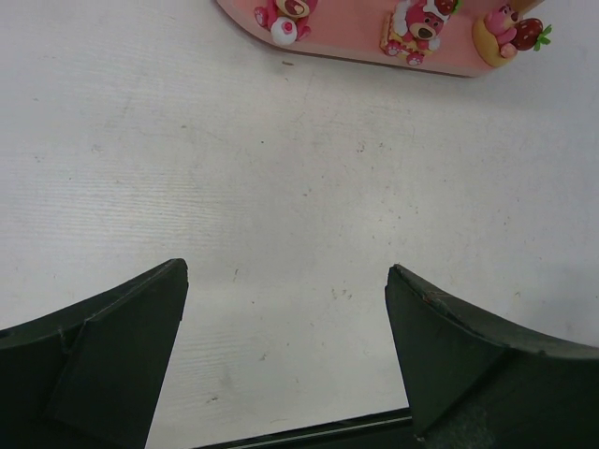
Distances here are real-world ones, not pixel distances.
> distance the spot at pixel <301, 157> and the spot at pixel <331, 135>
0.042 meters.
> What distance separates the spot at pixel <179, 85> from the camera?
0.319 meters.
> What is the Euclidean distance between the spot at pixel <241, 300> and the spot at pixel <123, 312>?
0.228 meters.
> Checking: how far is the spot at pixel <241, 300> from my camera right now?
0.320 meters.
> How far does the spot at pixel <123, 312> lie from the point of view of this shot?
0.096 meters.
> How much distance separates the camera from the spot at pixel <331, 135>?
0.370 meters.
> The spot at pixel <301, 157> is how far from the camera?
0.355 meters.
